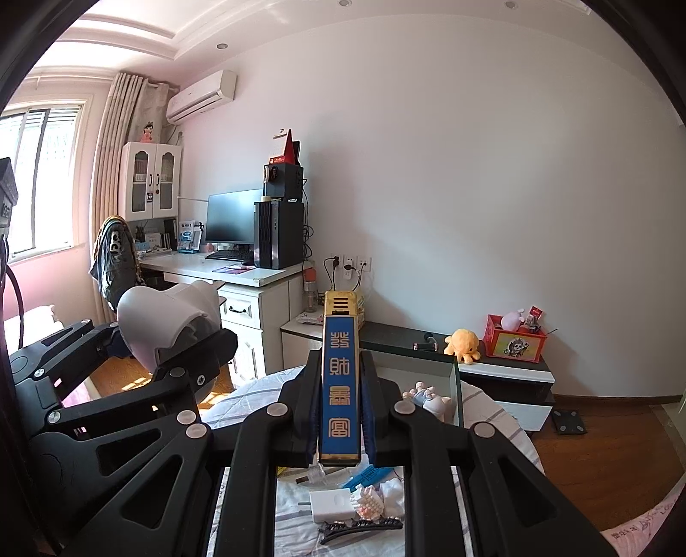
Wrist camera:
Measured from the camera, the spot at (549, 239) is 1104 millimetres away.
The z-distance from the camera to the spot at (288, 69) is 1391 millimetres.
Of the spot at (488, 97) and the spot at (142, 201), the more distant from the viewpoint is the spot at (142, 201).
